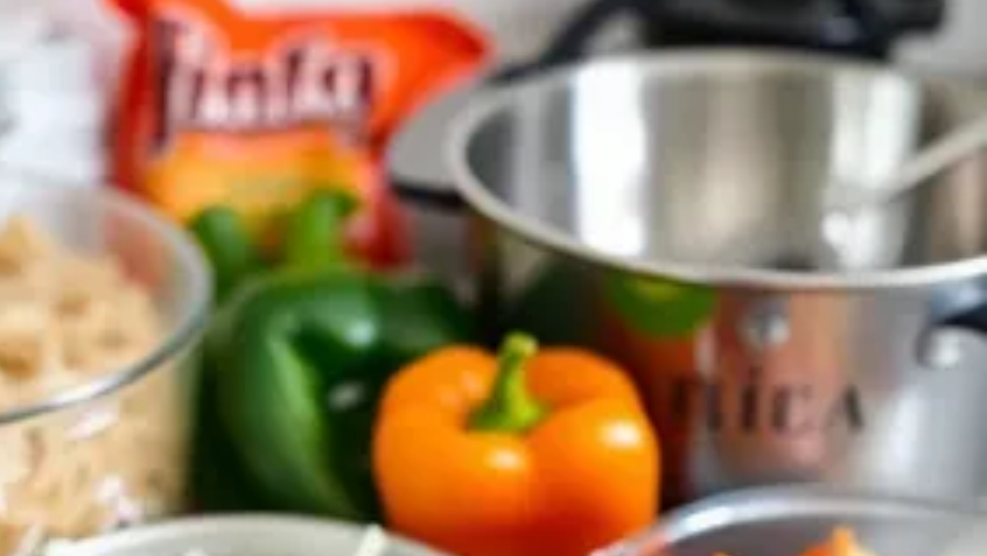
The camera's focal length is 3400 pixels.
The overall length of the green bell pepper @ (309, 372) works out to 101 millimeters.
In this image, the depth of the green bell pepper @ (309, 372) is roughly 1062 millimeters.
